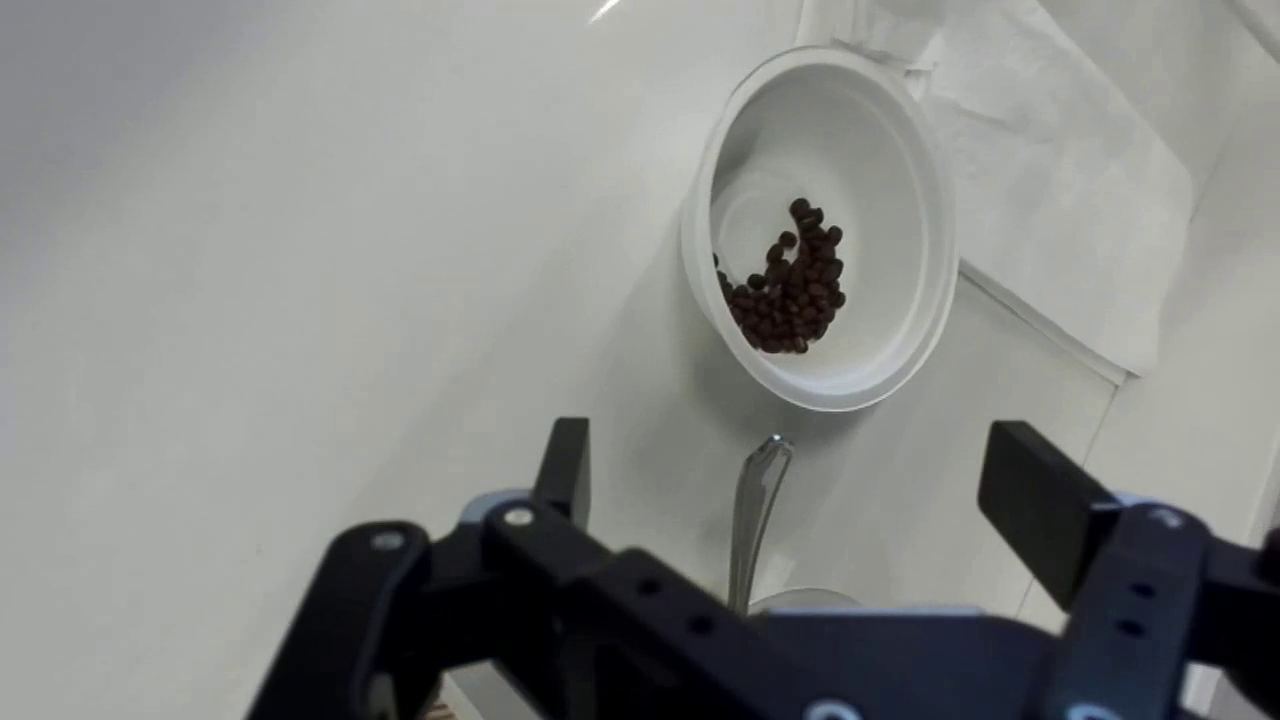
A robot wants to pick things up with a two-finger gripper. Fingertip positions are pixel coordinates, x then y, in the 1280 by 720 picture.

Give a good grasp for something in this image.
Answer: [[774, 432], [776, 237]]

